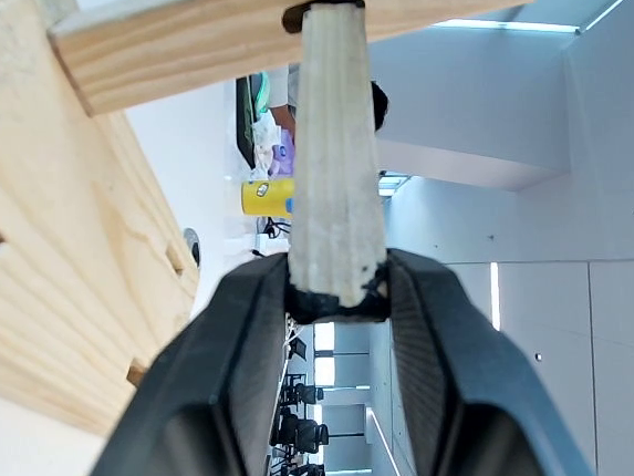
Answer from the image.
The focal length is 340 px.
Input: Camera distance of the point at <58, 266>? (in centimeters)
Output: 13.4 centimetres
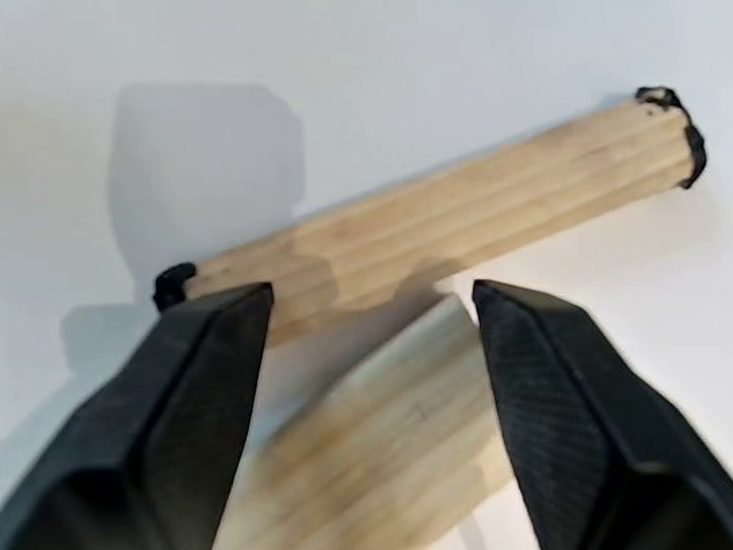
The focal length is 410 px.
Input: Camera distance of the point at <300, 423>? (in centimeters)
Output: 9.7 centimetres
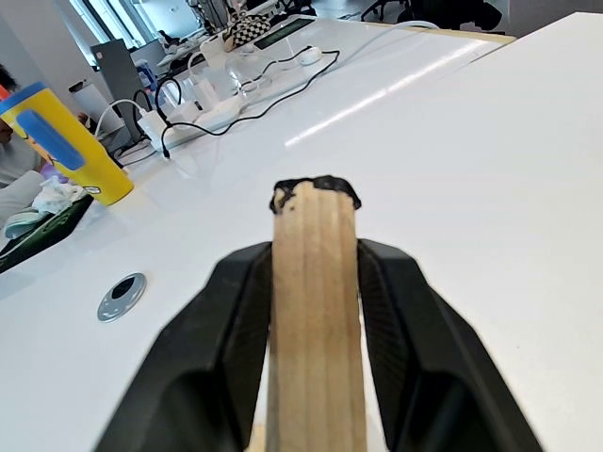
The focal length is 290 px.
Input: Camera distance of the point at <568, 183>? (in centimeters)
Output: 19.3 centimetres
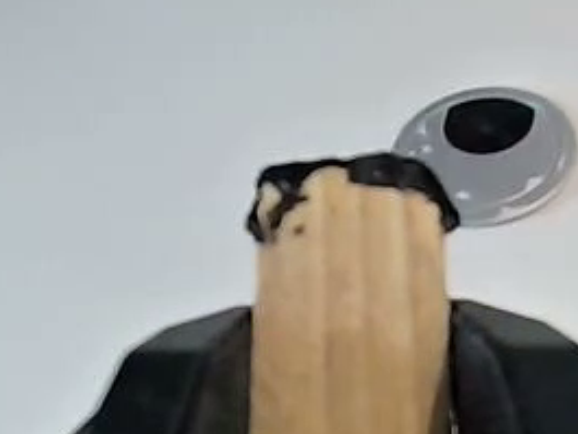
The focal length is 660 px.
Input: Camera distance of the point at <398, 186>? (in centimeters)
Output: 9.5 centimetres
